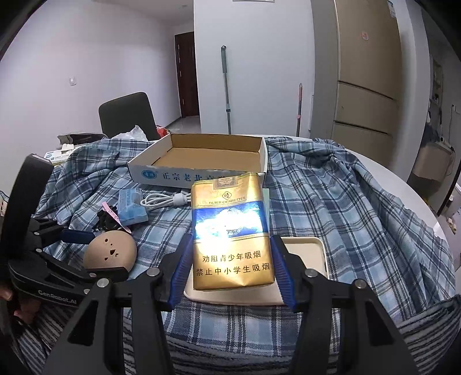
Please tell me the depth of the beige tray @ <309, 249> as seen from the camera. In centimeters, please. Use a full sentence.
In this image, the depth of the beige tray @ <309, 249> is roughly 18.5 cm.
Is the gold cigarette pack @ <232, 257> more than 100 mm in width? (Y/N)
N
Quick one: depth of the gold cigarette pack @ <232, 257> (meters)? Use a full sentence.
Looking through the camera, the gold cigarette pack @ <232, 257> is about 0.106 m away.
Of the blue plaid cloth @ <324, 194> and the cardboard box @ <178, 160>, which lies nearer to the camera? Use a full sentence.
When the blue plaid cloth @ <324, 194> and the cardboard box @ <178, 160> are compared by distance to the camera, the closer is the blue plaid cloth.
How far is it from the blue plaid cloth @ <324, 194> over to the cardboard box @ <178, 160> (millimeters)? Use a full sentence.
The Euclidean distance from the blue plaid cloth @ <324, 194> to the cardboard box @ <178, 160> measures 303 mm.
